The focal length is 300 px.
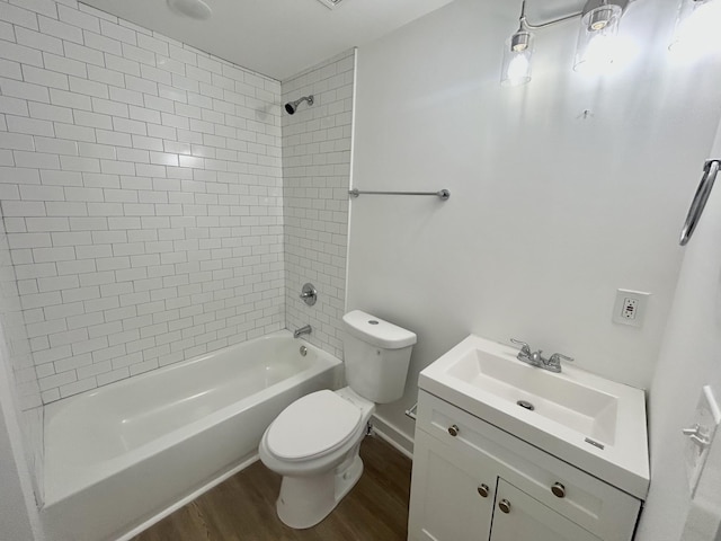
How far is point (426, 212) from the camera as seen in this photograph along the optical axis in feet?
4.99

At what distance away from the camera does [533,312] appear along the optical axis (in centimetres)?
123

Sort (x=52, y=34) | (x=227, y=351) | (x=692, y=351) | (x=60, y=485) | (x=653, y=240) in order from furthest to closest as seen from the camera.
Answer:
1. (x=227, y=351)
2. (x=52, y=34)
3. (x=60, y=485)
4. (x=653, y=240)
5. (x=692, y=351)

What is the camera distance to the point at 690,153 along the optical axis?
88cm

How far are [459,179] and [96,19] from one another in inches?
76.0

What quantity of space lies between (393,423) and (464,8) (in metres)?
2.20

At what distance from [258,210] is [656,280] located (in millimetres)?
2180

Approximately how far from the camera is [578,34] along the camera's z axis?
1.02 metres

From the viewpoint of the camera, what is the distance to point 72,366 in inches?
63.0

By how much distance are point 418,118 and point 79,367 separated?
7.39 feet

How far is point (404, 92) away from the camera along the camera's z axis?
5.00ft

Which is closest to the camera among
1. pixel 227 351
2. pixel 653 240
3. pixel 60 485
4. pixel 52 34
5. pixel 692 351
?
pixel 692 351

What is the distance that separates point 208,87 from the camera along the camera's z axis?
1838 millimetres

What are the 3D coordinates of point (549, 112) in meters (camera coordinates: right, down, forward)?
(0.71, -0.60, 1.11)

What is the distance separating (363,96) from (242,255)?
1346 millimetres

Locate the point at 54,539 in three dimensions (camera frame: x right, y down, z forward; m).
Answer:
(-1.13, 0.99, 1.09)

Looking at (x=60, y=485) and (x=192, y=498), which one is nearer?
(x=60, y=485)

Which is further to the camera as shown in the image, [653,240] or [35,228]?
[35,228]

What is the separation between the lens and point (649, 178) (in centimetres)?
95

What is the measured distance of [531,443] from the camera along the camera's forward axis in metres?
0.86

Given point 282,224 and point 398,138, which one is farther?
point 282,224

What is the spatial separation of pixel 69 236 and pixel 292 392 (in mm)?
1440

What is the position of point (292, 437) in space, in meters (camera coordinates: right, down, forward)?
(-0.30, 0.74, 1.30)
